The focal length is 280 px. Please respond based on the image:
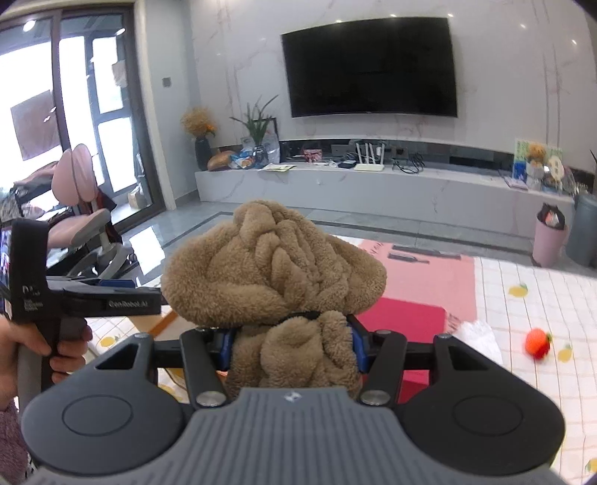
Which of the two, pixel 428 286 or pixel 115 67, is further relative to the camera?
pixel 115 67

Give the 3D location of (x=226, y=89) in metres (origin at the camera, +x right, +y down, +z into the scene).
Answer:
(-0.637, -1.493, 2.210)

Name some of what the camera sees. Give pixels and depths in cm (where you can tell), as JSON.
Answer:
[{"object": "orange toy fruit", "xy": [537, 343]}, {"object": "tan fleecy plush toy", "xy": [276, 261], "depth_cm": 10.4}]

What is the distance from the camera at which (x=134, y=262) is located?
168.1 centimetres

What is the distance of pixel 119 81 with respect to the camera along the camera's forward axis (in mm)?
2080

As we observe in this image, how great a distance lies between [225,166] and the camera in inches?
94.65

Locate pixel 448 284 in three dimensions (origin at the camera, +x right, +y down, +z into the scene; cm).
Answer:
(31.5, 6.8, 51.0)

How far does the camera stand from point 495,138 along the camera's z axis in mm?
1395

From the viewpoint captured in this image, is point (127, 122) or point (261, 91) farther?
point (127, 122)

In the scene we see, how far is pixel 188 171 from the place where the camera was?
2677 millimetres

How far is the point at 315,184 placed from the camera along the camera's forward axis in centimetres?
197.1

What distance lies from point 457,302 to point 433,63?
1.61 metres

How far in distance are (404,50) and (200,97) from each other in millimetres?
1974

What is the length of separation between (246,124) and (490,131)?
1857mm

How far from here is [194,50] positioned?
83.73 inches

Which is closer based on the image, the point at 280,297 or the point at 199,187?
the point at 280,297

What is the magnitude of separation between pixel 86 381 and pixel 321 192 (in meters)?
2.00

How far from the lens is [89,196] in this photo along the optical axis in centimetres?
135.7
